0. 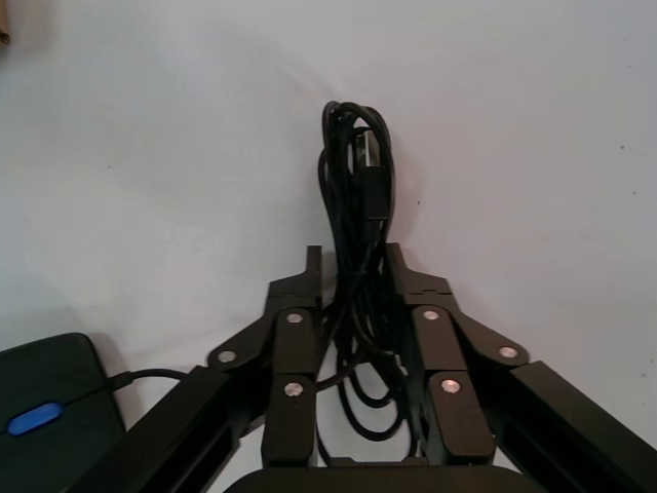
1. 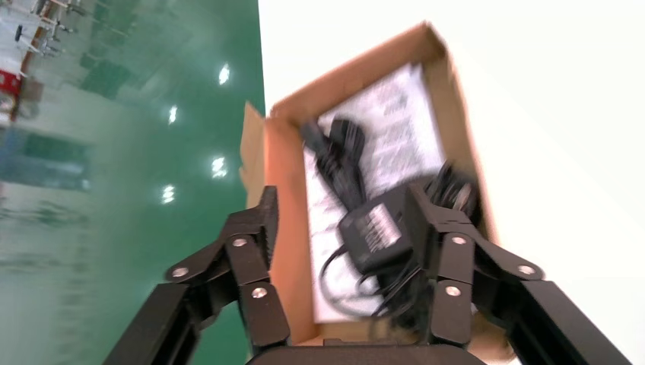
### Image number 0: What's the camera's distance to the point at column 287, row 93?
Approximately 203 mm.

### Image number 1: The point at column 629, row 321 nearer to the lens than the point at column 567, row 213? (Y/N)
Y

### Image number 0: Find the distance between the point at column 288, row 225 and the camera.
Close to 199 mm.

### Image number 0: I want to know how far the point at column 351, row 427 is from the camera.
Estimated at 188 mm.

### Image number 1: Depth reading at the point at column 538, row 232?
That's 277 mm.

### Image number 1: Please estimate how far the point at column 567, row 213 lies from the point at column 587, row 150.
64 mm

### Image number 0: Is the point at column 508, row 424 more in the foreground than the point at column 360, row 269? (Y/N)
Y

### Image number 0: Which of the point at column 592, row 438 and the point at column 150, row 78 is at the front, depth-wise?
Should be the point at column 592, row 438.

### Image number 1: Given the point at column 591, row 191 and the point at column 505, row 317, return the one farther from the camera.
Looks like the point at column 591, row 191.

